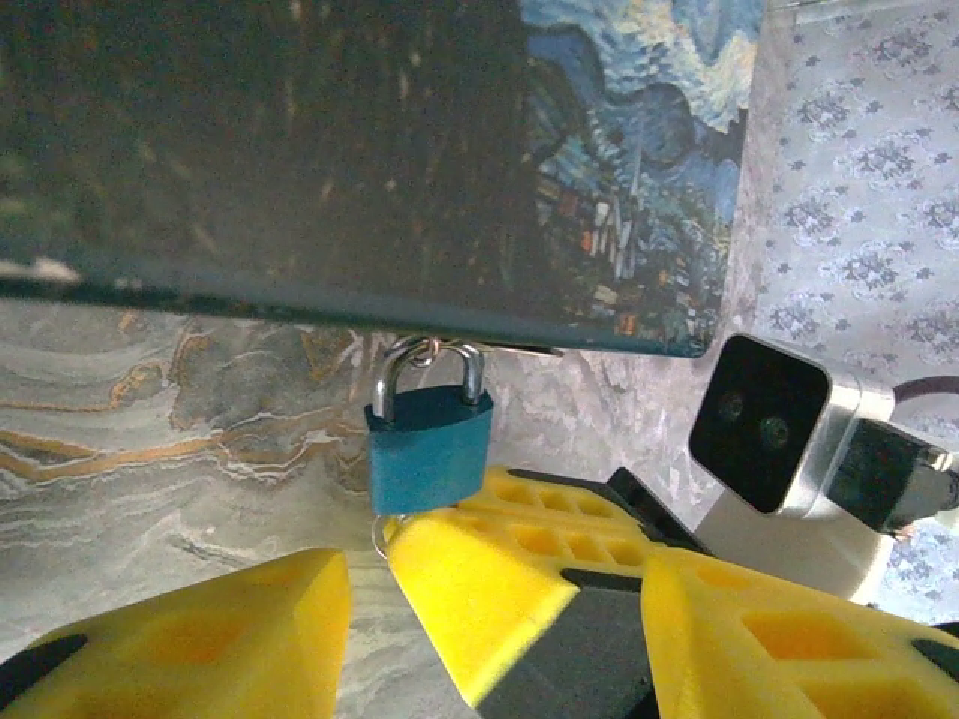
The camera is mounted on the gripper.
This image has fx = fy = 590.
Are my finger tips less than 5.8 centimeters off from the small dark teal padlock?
Yep
